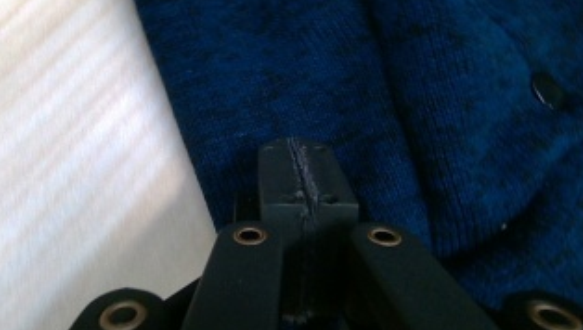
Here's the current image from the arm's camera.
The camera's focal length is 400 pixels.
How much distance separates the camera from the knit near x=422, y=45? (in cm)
11.1
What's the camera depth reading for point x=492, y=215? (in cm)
10.2
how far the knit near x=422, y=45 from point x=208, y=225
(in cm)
7.6
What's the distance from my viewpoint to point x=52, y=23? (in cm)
11.1
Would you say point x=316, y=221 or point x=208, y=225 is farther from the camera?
point x=208, y=225
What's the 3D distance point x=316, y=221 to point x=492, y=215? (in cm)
4.9
